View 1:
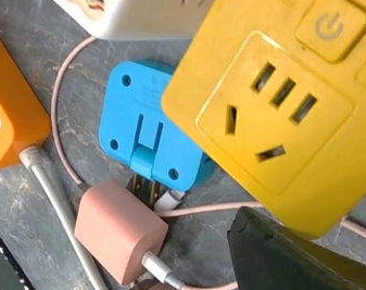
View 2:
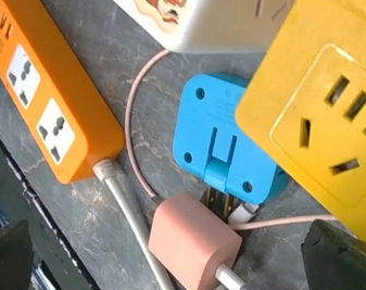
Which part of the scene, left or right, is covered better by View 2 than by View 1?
left
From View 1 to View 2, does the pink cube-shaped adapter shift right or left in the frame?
right
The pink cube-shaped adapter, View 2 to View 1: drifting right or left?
left
